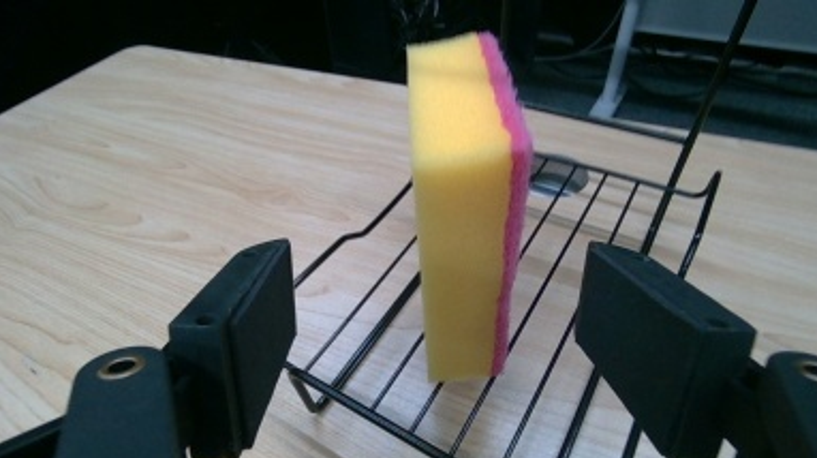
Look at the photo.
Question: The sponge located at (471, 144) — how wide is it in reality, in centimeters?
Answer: about 2.8 cm

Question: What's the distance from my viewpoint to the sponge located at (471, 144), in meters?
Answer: about 0.112 m

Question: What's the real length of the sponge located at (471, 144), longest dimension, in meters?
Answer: about 0.121 m

